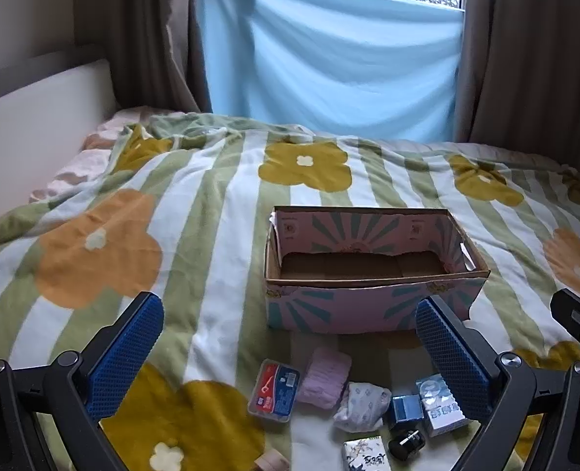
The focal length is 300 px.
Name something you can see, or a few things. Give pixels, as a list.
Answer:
- open pink cardboard box (369, 298)
- pink cloth (325, 378)
- red-blue case (274, 391)
- white headboard cushion (27, 156)
- wooden block (272, 464)
- patterned pouch (361, 405)

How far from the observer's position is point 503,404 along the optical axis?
5.0 cm

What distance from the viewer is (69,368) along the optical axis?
2.22 inches

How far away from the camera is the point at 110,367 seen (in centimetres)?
6.4

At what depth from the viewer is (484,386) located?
6.0 centimetres
